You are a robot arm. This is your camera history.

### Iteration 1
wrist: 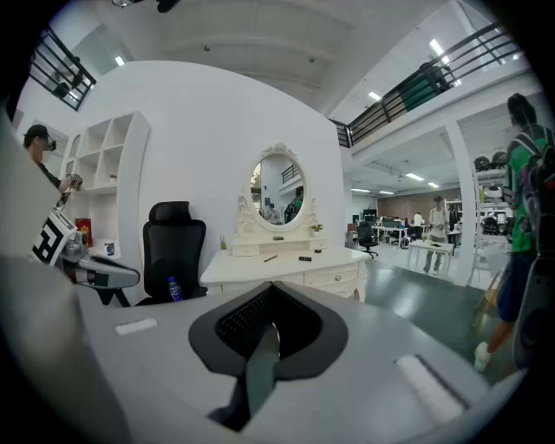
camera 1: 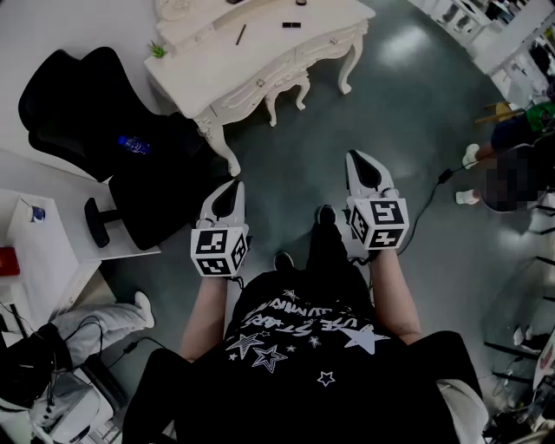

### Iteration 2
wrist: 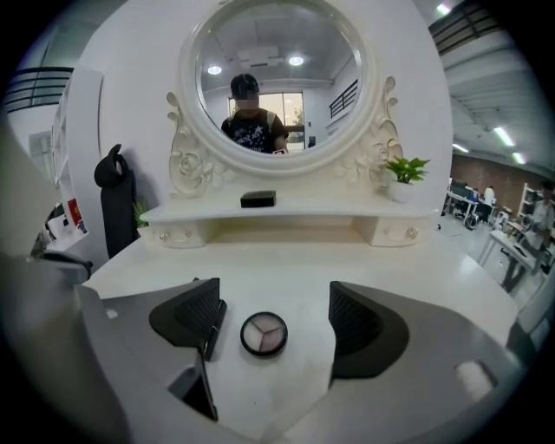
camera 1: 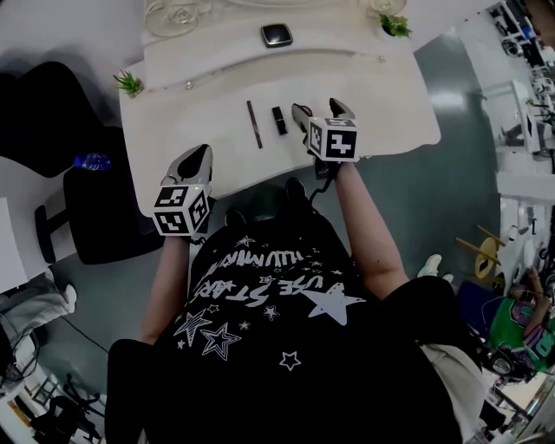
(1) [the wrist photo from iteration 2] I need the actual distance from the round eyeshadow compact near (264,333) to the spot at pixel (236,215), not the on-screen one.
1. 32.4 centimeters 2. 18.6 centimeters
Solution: 2.
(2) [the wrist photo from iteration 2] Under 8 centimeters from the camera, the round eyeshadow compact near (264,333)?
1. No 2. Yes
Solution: 1.
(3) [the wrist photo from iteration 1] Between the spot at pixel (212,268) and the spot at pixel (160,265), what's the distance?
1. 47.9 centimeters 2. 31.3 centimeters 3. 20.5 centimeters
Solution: 1.
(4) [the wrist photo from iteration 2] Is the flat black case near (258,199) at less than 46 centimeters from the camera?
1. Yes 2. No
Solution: 1.
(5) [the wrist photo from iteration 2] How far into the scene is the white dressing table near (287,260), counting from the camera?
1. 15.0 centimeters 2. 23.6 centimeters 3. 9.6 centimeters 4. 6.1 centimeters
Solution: 2.
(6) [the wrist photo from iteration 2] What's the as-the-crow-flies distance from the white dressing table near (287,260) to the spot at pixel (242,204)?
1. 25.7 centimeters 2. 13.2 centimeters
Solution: 2.
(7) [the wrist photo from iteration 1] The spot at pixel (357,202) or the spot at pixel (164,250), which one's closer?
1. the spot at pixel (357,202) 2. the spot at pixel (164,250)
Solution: 2.
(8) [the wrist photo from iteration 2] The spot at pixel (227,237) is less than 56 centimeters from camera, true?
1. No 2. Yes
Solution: 2.
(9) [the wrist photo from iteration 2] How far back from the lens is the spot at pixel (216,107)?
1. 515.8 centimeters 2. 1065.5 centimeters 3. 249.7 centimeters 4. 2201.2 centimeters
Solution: 3.
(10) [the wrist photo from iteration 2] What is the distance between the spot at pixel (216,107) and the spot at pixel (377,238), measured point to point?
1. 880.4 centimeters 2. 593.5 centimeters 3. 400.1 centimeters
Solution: 3.
